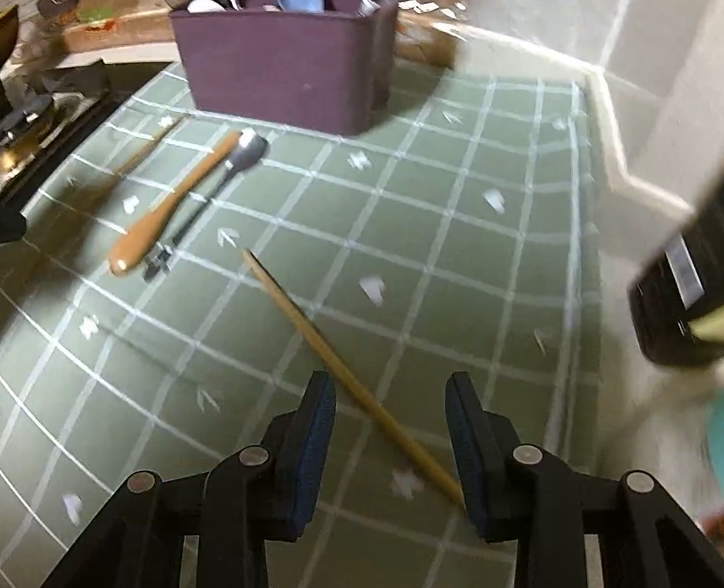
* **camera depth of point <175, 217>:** 24 cm
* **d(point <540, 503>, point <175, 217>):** 26 cm
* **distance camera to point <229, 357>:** 19 cm
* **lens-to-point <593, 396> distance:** 16 cm
